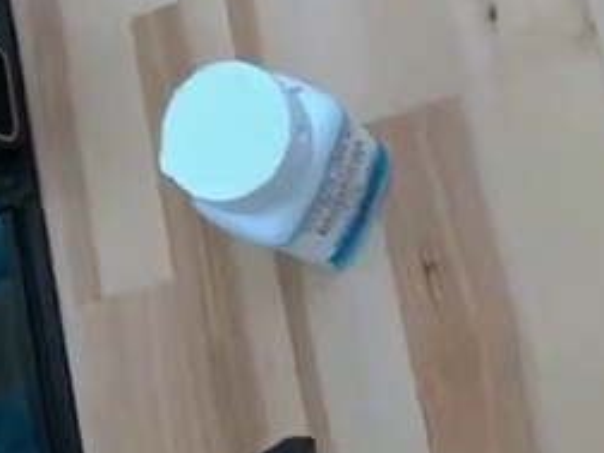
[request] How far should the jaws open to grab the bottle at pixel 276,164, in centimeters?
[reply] about 4.7 centimeters
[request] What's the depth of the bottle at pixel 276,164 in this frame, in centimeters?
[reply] about 20.8 centimeters
